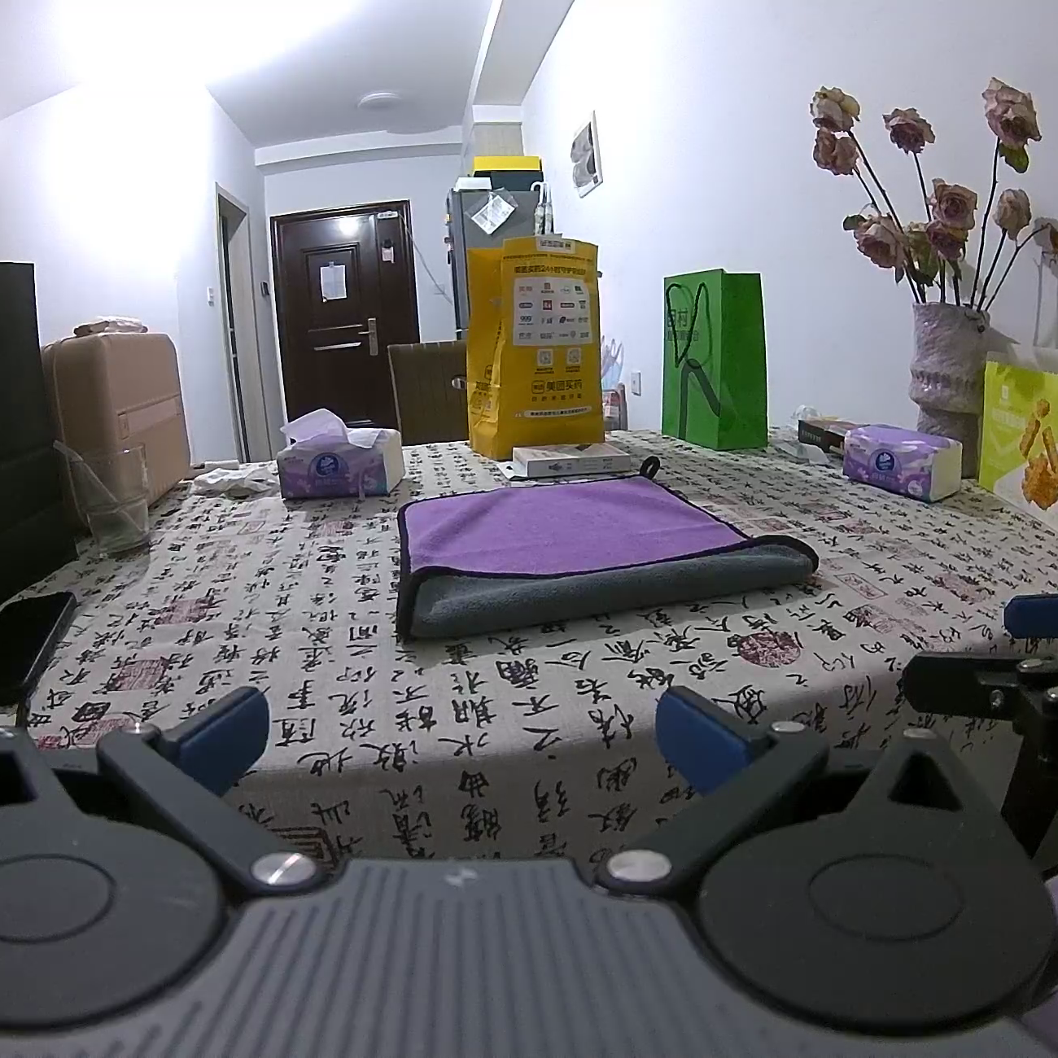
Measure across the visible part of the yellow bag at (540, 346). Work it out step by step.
Physical size ≈ 19.5 cm
Edge pixels: (467, 350), (600, 344)
Apparent size = √((600 − 467)² + (350 − 344)²) = 133 px
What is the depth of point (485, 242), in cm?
314.6
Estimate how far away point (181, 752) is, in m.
0.099
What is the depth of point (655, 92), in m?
1.516
